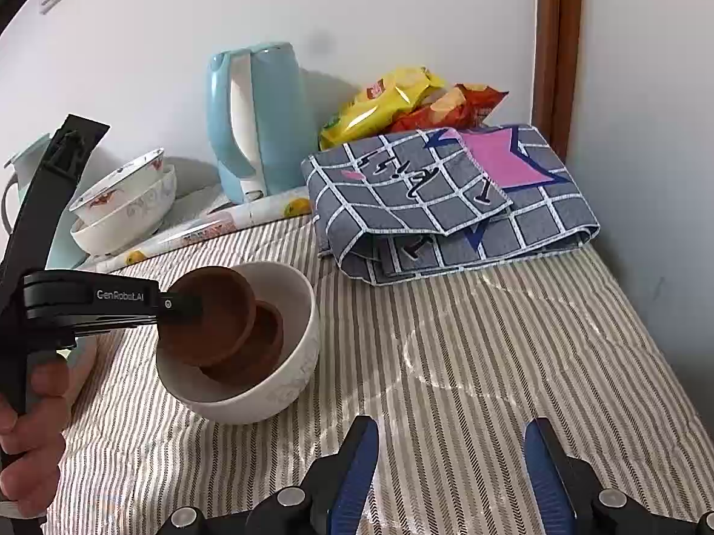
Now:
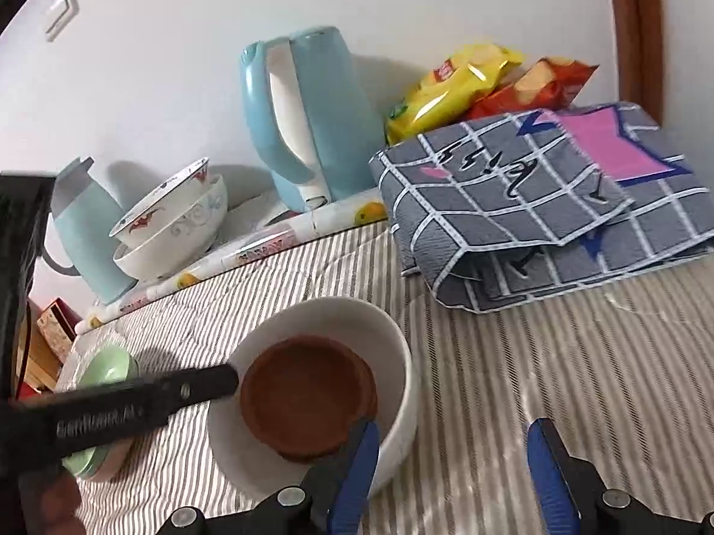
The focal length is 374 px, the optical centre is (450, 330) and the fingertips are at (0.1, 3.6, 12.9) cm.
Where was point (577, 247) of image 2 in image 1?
[461, 238]
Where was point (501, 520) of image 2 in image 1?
[383, 439]
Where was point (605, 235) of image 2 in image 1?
[486, 230]
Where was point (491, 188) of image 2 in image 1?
[396, 190]
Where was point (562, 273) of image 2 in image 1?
[446, 258]
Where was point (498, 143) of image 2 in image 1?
[407, 154]
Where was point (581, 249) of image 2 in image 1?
[464, 240]
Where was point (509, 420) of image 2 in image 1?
[391, 364]
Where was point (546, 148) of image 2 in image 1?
[446, 159]
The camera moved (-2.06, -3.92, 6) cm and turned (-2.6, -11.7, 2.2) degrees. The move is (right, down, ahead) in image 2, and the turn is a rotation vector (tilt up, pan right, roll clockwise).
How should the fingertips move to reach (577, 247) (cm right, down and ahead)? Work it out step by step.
Same point in image 1: (461, 238)
Lens distortion: too large to triangulate
Depth by eye: about 26.6 cm
Right of the camera: about 9.5 cm
Down from the camera: about -6.3 cm
Offset = (right, down, depth) - fingertips = (9.5, -6.3, 26.6) - (0.1, 3.6, 12.9) = (9.4, -9.9, 13.7) cm
If I closed now, would that point be between the fingertips? no
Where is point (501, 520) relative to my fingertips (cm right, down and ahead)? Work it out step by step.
Same point in image 1: (383, 439)
Lens distortion: too large to triangulate
Depth by eye: about 17.4 cm
Right of the camera: about 2.6 cm
Down from the camera: about 9.8 cm
Offset = (right, down, depth) - fingertips = (2.6, 9.8, 17.4) - (0.1, 3.6, 12.9) = (2.5, 6.2, 4.5) cm
If I closed now, would that point be between the fingertips? no
